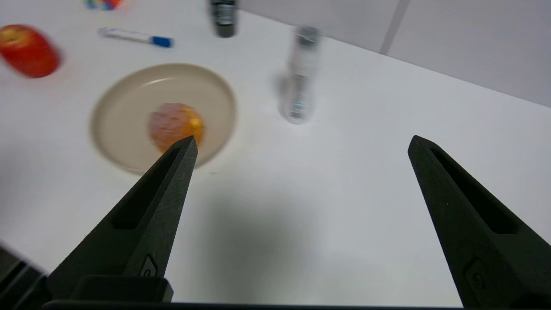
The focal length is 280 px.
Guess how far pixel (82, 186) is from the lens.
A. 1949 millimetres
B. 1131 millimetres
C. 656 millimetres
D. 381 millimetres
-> D.
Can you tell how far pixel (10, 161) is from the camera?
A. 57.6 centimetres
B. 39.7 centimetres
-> B.
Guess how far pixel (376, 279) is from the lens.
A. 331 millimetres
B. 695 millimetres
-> A.
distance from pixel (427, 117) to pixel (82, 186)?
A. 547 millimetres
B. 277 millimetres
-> A.
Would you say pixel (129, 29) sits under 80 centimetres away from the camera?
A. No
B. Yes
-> B.
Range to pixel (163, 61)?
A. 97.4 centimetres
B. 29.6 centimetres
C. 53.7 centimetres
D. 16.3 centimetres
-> C.
